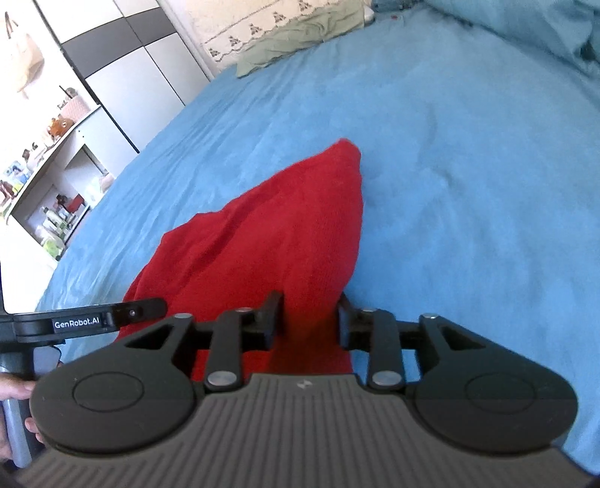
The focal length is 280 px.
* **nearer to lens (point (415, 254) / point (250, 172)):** point (415, 254)
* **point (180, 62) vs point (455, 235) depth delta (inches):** 49.1
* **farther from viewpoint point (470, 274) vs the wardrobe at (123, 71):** wardrobe at (123, 71)
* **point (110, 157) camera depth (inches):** 37.8
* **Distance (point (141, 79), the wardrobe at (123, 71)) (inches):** 5.0
